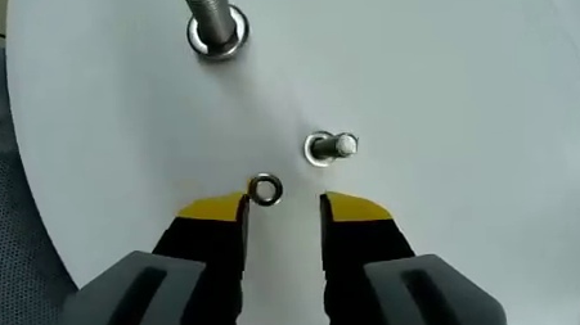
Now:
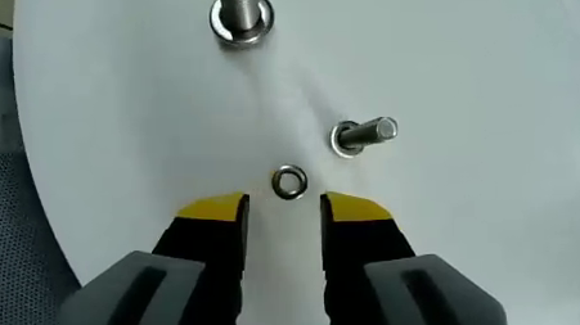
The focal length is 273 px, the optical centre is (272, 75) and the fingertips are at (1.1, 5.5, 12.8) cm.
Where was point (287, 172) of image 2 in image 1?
[263, 179]
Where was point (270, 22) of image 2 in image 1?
[245, 35]
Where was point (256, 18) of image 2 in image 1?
[230, 32]
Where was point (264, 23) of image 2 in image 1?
[238, 37]
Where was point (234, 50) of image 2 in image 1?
[212, 63]
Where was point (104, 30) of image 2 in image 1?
[92, 41]
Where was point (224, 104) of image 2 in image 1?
[204, 115]
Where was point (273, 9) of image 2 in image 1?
[248, 22]
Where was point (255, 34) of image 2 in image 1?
[231, 47]
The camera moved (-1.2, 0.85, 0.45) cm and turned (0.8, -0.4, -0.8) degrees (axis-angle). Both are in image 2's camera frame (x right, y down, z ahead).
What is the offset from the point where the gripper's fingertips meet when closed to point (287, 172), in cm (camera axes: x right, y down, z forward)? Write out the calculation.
Match in image 1: (263, 179)
Lens distortion: small
Without the rotation = (263, 179) rotated by (-0.8, 0.4, 0.8) degrees = (263, 183)
Disparity in x = 263 − 287 = -24 px
Pixels from centre = 263 − 272 = -9 px
Depth = (focal length × move right − pixels from centre × move ahead) ÷ disparity = (273 × (-1.2) − (-9) × 0.45) ÷ (-24) = (-327.6 − (-4.05)) ÷ (-24) = -323.55 ÷ (-24) = 13.5 cm
Right of the camera ≈ 0.8 cm
Down from the camera ≈ 5.0 cm
Offset = (right, down, depth) − fingertips = (0.8, 5.0, 13.5) − (1.1, 5.5, 12.8) = (-0.3, -0.5, 0.7) cm
Between the fingers? maybe
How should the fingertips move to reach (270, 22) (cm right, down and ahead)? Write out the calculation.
Match in image 1: (245, 35)
Lens distortion: small
Without the rotation = (245, 35) rotated by (-0.8, 0.4, 0.8) degrees = (248, 39)
Disparity in x = 248 − 270 = -22 px
Pixels from centre = 248 − 272 = -24 px
Depth = (focal length × move right − pixels from centre × move ahead) ÷ disparity = (273 × (-1.2) − (-24) × 0.45) ÷ (-22) = (-327.6 − (-10.8)) ÷ (-22) = -316.8 ÷ (-22) = 14.4 cm
Right of the camera = (x − centre x) × depth ÷ focal length = (270 − 272) × 14.4 ÷ 273 = -0.1 cm
Down from the camera = (y − centre y) × depth ÷ focal length = (22 − 75) × 14.4 ÷ 273 = -2.8 cm
Offset = (right, down, depth) − fingertips = (-0.1, -2.8, 14.4) − (1.1, 5.5, 12.8) = (-1.2, -8.3, 1.6) cm
Between the fingers? no
